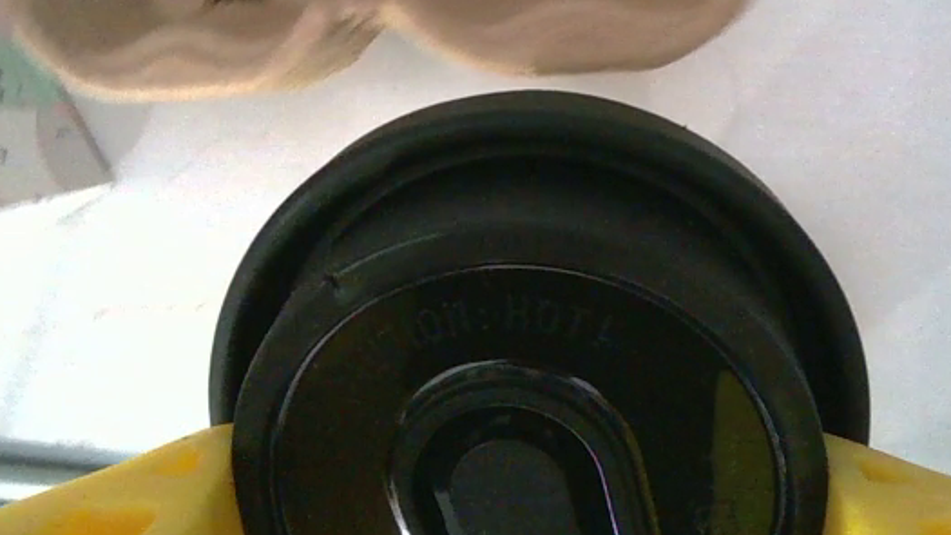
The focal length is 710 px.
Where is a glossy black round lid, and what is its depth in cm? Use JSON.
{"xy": [535, 352], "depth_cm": 7.9}
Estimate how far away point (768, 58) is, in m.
0.252
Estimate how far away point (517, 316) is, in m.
0.078
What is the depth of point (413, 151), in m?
0.088
